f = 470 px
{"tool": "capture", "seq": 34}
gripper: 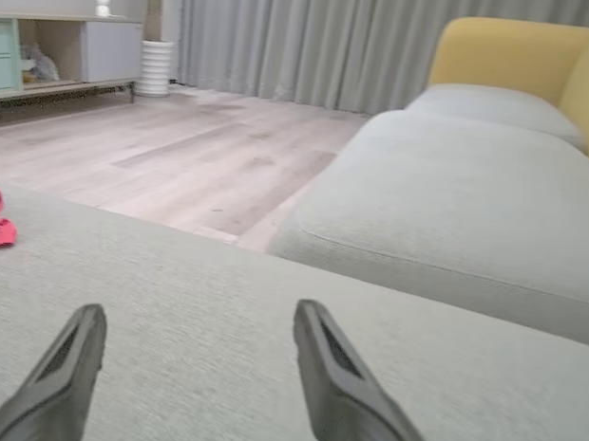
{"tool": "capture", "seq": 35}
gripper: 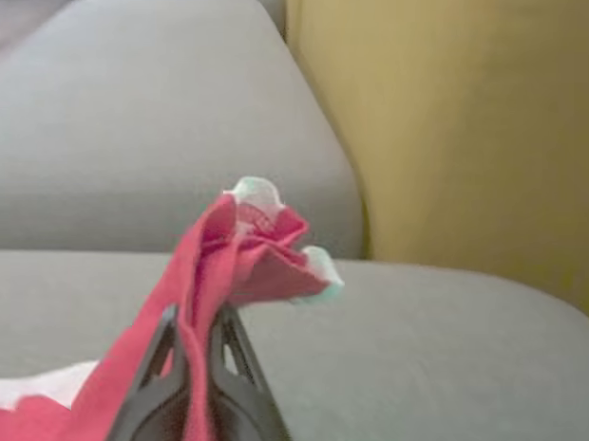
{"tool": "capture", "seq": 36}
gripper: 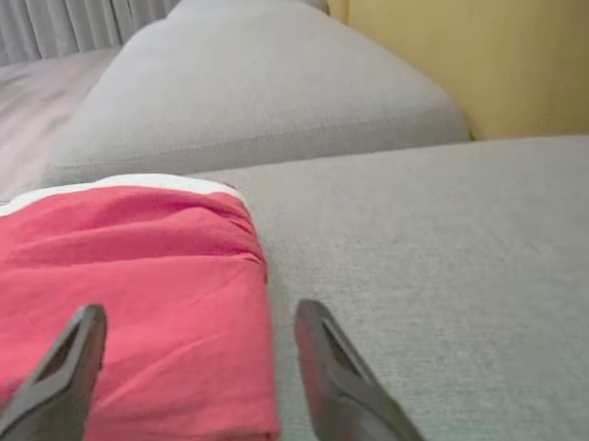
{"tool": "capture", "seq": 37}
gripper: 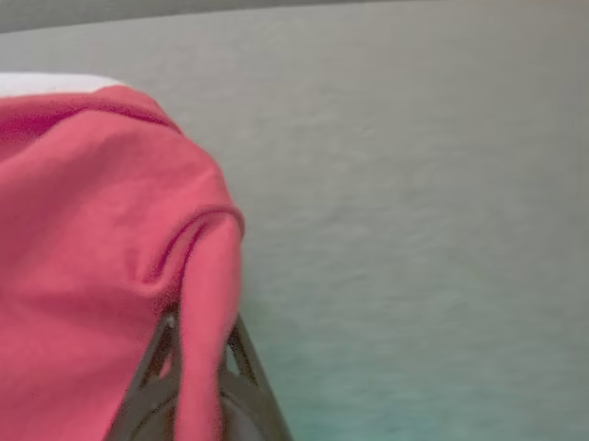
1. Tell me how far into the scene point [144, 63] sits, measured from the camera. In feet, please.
0.7 feet
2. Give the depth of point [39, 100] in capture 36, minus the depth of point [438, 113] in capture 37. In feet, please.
6.9 feet
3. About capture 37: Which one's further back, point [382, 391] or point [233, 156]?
point [233, 156]
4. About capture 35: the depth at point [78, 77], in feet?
2.2 feet
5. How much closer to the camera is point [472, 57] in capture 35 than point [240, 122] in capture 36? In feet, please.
0.6 feet
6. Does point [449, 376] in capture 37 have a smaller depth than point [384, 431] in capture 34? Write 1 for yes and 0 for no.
0
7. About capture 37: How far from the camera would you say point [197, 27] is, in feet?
0.8 feet
